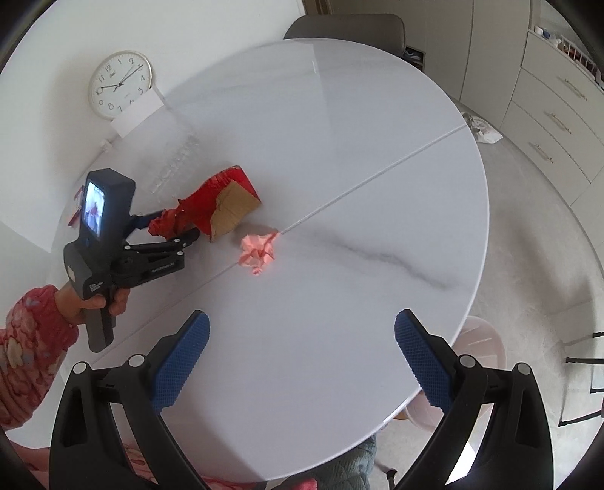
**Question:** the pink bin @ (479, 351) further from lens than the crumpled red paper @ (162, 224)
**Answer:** Yes

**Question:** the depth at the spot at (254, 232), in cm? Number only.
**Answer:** 27.5

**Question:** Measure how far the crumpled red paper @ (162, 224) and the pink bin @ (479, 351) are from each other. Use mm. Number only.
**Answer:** 671

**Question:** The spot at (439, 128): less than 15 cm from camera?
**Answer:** No

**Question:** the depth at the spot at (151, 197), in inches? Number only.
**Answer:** 14.1

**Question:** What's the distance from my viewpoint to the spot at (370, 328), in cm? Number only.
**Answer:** 20.6

